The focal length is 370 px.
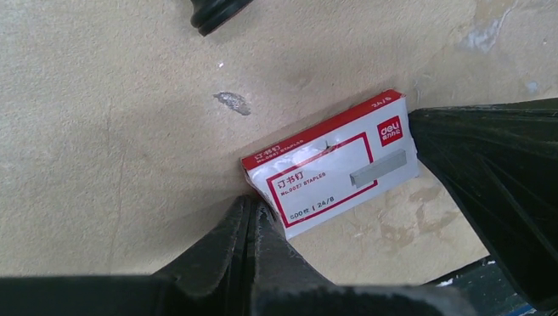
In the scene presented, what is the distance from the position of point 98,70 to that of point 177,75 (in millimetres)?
24

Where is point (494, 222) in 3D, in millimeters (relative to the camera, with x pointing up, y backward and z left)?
(-23, -131, -77)

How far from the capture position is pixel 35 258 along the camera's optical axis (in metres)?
0.13

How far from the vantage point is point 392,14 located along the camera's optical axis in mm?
138

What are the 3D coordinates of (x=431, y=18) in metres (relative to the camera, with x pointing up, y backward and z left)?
(0.056, -0.144, -0.060)

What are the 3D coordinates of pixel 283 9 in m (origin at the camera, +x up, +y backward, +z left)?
(0.051, -0.123, -0.001)

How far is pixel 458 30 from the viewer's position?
0.495 ft

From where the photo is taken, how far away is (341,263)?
18.7 centimetres

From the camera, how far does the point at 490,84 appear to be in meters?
0.17

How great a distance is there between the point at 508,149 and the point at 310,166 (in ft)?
0.21

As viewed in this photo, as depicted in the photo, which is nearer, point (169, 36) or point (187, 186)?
point (169, 36)

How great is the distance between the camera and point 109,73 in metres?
0.11

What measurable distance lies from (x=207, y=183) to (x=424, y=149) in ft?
0.29

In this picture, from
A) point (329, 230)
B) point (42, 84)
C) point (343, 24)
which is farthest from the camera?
point (329, 230)

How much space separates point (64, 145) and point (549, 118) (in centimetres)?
15.1

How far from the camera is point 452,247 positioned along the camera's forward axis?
213 millimetres

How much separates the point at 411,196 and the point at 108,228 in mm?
139

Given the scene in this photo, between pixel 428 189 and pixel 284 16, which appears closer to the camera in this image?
pixel 284 16

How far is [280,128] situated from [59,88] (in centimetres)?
7.6

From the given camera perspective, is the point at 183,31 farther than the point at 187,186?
No

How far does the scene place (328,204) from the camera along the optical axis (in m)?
0.15

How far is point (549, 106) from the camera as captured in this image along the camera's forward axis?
115 millimetres

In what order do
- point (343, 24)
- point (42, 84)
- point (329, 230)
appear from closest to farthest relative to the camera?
point (42, 84), point (343, 24), point (329, 230)
